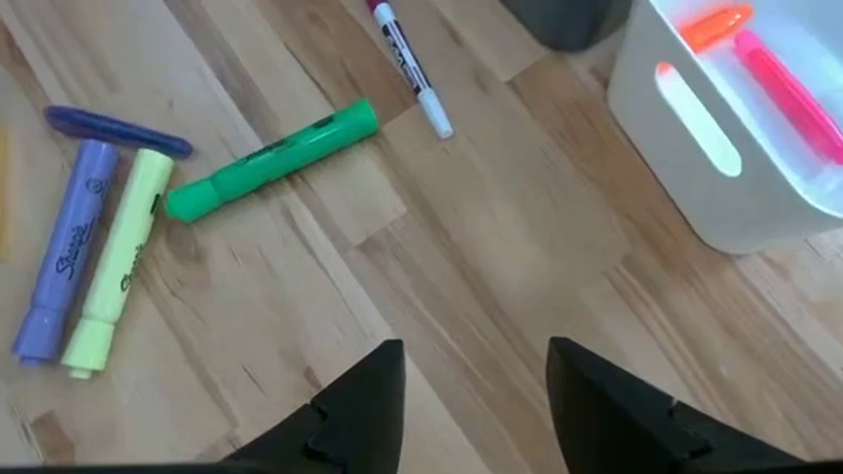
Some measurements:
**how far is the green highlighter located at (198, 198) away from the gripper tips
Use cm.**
21.0 centimeters

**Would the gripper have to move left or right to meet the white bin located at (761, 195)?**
Right

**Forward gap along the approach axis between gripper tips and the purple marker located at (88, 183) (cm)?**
16.6 centimeters

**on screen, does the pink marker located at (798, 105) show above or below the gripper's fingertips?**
Above

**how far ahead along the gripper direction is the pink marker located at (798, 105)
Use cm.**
17.9 centimeters

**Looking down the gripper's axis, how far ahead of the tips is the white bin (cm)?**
10.0 centimeters

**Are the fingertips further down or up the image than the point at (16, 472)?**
Up

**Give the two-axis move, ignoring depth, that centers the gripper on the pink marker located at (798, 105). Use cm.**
18.3 centimeters right, then 4.9 centimeters up

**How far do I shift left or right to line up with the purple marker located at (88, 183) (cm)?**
19.6 centimeters left

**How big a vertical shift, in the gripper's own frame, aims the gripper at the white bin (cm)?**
1.6 centimeters up

